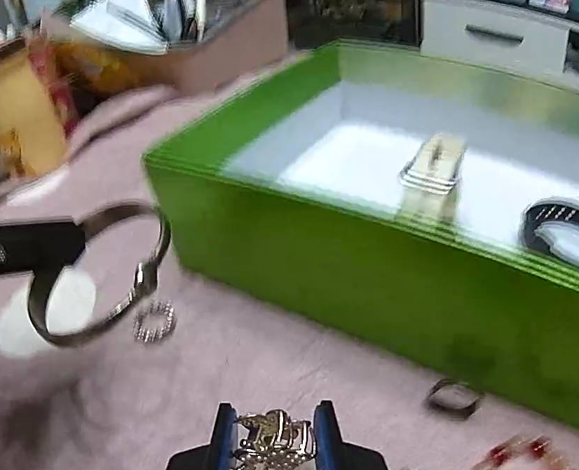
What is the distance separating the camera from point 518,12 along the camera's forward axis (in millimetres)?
1342

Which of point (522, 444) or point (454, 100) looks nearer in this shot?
point (522, 444)

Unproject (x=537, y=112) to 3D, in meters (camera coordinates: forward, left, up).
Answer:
(0.260, -0.172, 0.093)

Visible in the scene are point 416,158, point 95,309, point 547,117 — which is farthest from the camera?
point 547,117

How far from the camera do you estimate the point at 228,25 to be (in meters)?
0.44

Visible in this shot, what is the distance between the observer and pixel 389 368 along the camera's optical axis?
0.17 m

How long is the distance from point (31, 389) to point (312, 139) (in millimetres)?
254

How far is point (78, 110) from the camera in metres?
0.46

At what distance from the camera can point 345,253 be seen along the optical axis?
0.16 metres

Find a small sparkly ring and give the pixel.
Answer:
(155, 326)

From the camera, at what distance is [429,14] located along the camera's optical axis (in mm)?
1539

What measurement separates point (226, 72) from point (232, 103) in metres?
0.26

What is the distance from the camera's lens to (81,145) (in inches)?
15.26

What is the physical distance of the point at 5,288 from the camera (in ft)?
0.80

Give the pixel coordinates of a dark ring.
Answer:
(453, 398)

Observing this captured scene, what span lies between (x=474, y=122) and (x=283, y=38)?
0.32m

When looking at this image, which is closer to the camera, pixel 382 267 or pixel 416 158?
pixel 382 267

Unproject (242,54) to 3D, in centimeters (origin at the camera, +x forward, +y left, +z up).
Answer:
(47.6, 5.3, 21.5)

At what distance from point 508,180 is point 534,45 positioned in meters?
1.56
